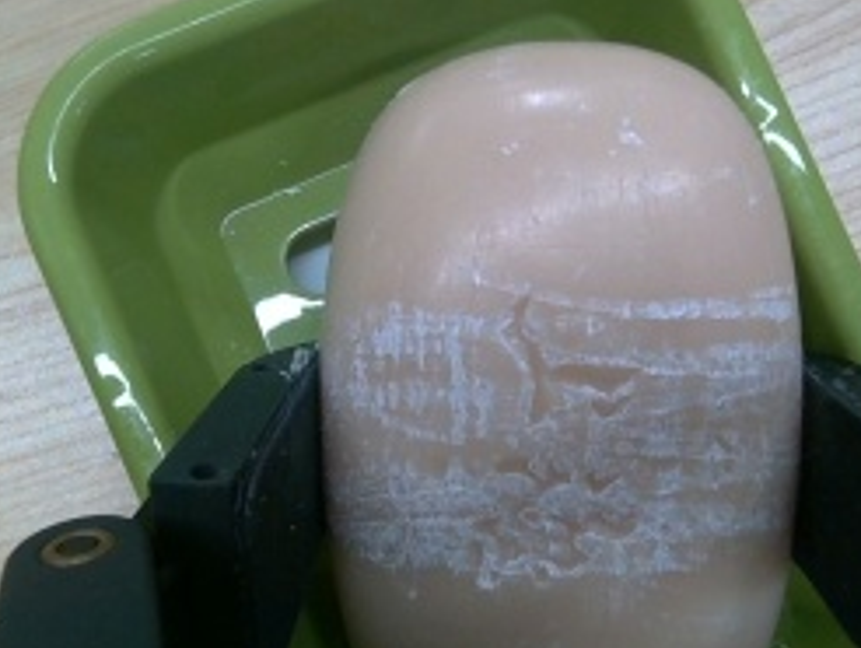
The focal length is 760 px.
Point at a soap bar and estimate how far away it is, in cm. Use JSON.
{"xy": [561, 348], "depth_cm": 7.1}
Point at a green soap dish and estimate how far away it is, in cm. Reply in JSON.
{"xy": [201, 117], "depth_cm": 10.0}
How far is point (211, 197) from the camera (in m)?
0.109
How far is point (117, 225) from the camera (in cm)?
9.8
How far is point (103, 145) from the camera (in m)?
0.093
